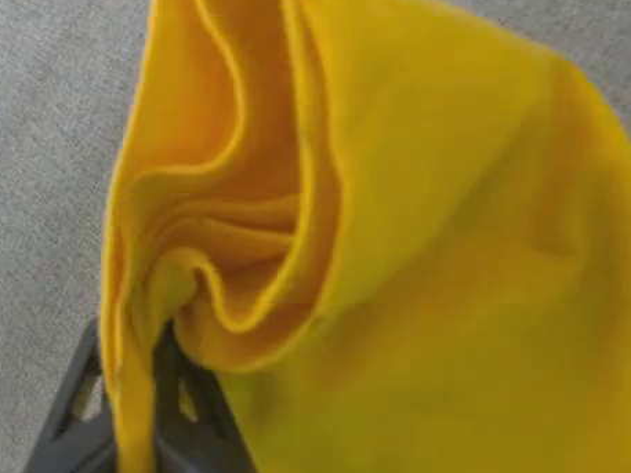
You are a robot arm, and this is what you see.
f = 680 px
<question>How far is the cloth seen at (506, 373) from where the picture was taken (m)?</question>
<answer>0.140 m.</answer>
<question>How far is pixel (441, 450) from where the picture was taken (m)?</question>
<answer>0.136 m.</answer>
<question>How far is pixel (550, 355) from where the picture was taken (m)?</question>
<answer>0.142 m.</answer>
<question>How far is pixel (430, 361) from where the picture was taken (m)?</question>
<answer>0.136 m.</answer>
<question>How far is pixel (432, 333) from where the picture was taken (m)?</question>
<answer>0.137 m.</answer>
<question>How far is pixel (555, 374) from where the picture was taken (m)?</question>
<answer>0.141 m.</answer>
